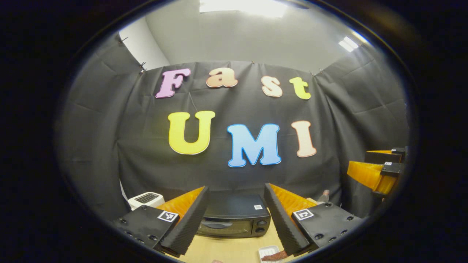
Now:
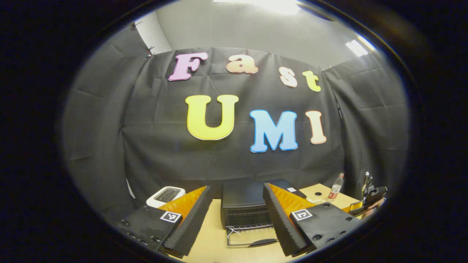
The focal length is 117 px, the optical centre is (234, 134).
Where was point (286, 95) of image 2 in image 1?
[269, 107]
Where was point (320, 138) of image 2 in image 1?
[309, 150]
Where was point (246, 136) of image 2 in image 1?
[225, 151]
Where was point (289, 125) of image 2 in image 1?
[270, 139]
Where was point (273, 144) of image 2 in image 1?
[252, 159]
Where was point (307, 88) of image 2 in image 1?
[294, 97]
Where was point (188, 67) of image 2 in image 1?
[172, 84]
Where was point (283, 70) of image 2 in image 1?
[267, 80]
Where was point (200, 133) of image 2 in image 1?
[179, 148]
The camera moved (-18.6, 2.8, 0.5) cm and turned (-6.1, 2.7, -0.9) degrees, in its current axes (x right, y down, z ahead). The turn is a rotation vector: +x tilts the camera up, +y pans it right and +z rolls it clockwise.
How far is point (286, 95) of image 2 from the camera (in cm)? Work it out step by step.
Same point in image 1: (269, 107)
Lens distortion: too large to triangulate
Estimated depth ≈ 80.1 cm
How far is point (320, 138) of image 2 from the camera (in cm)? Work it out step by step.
Same point in image 1: (309, 150)
Lens distortion: too large to triangulate
Estimated depth ≈ 78.8 cm
